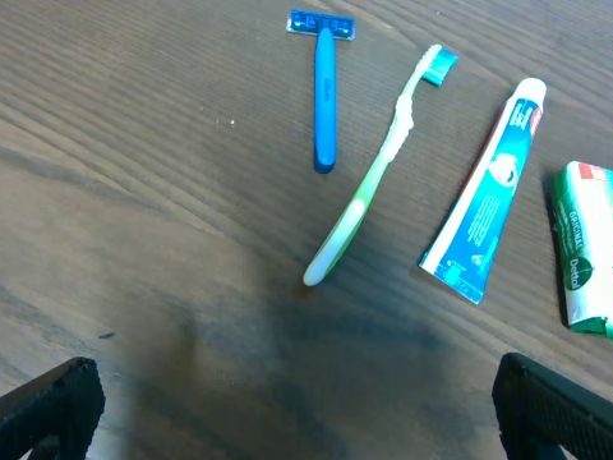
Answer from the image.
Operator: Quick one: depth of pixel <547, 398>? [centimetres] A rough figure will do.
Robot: 8 cm
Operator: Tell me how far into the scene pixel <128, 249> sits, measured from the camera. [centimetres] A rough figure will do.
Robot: 18 cm
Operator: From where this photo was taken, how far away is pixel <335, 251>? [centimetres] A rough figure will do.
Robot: 19 cm
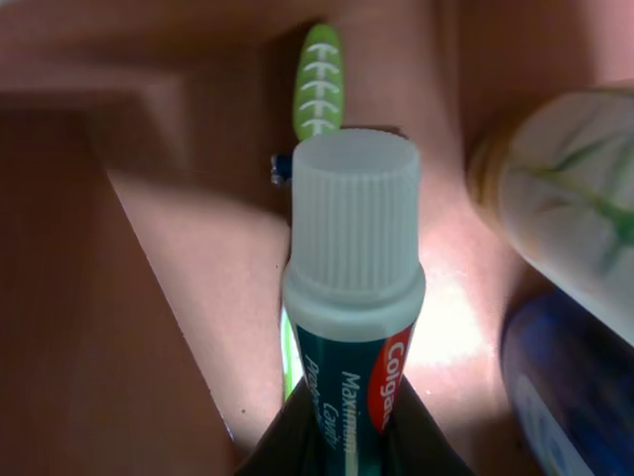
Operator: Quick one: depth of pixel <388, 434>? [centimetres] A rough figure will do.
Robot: 7 cm
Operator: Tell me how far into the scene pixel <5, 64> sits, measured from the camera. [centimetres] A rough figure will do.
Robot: 8 cm
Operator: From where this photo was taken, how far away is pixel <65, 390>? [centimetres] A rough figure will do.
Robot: 9 cm
